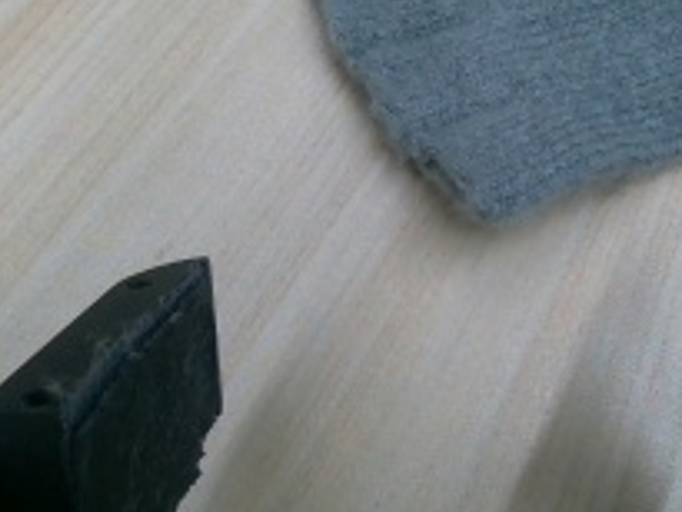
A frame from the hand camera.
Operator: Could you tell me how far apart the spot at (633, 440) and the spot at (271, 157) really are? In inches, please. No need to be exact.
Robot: About 3 in
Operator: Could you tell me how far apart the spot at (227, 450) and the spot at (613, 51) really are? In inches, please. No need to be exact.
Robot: About 4 in
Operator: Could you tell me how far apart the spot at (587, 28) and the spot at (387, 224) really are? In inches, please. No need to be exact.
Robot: About 2 in
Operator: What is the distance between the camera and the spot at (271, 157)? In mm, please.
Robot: About 139 mm
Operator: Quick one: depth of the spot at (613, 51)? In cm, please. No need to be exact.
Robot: About 14 cm
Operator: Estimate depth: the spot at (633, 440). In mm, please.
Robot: About 117 mm
